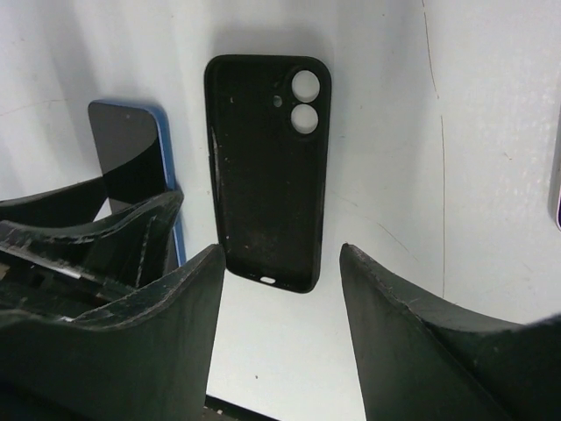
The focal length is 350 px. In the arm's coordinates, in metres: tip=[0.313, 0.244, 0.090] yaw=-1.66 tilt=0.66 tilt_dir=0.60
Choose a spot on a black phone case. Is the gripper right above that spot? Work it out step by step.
Black phone case: pixel (267, 167)
Spot straight below the gripper: (334, 192)
Gap right in the picture ≈ -0.042 m
Gap up in the picture ≈ 0.012 m
Picture right, in the arm's axes = (cos(yaw), sin(yaw)) = (cos(-1.66), sin(-1.66)) = (-0.089, -0.996)
Picture up, in the arm's axes = (-sin(yaw), cos(yaw)) = (0.996, -0.089)
Move = gap right · picture right + gap up · picture up = -0.042 · (-0.089, -0.996) + 0.012 · (0.996, -0.089) = (0.016, 0.041) m
Goal = tip + move = (0.313, 0.244) + (0.016, 0.041) = (0.329, 0.285) m
Distance to move = √(0.016² + 0.041²) = 0.044 m
Lined up (within 0.02 m)? 0.044 ≥ 0.02, so no
